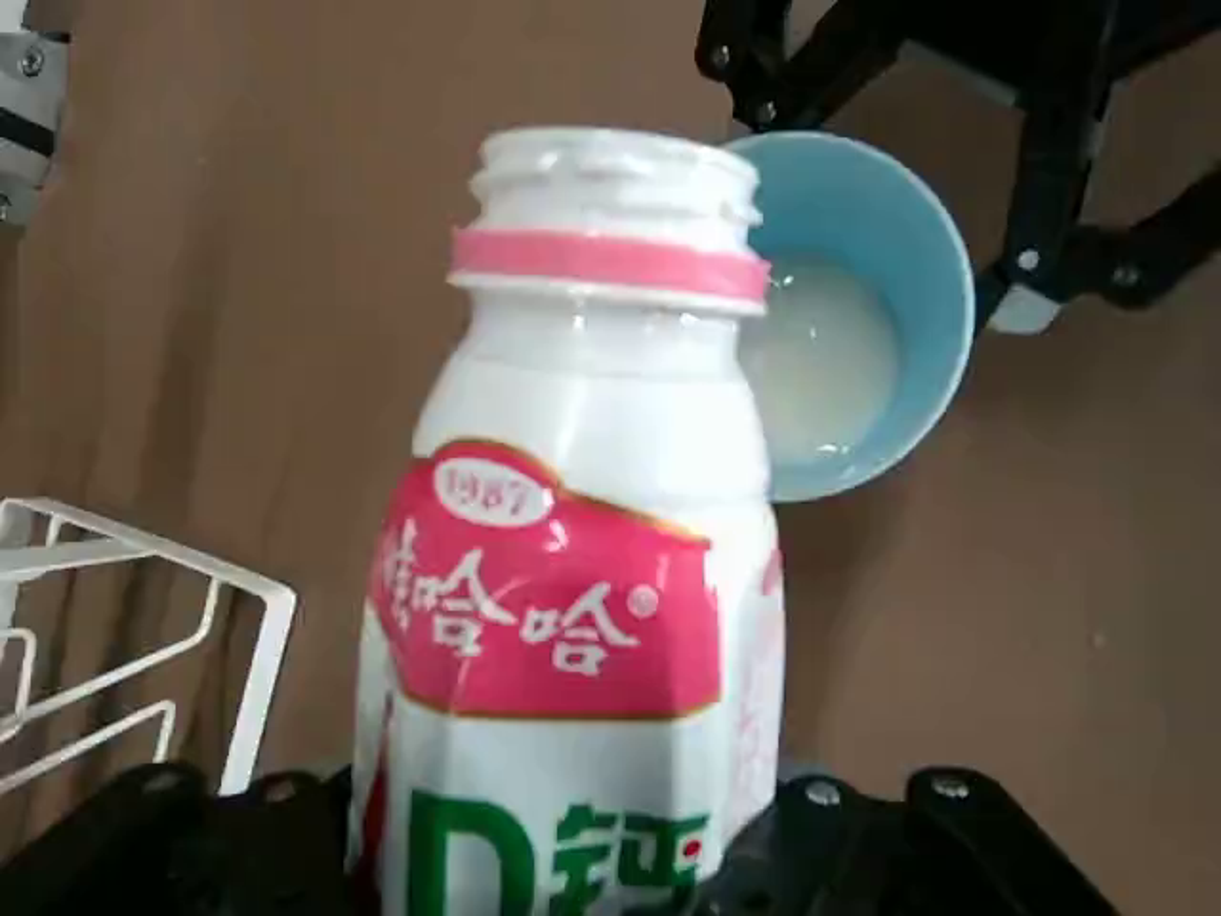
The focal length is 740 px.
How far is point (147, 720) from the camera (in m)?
0.289
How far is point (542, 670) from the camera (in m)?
0.075
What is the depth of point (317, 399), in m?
0.274
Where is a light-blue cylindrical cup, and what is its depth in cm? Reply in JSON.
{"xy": [836, 201], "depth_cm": 17.6}
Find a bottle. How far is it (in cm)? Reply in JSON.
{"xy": [575, 634], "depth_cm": 7.5}
